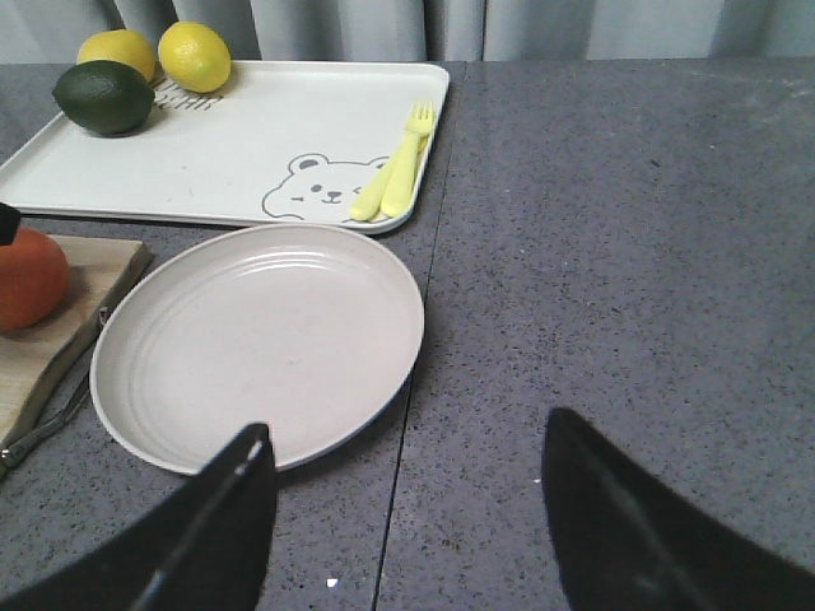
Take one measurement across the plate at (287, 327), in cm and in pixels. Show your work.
Physical size: about 19.1 cm
Edges: (93, 357), (421, 339)
Size in pixels = sqrt((421 - 93)^2 + (357 - 339)^2) = 328 px
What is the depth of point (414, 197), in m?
0.477
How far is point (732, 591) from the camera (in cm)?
6.2
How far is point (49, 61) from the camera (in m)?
0.743
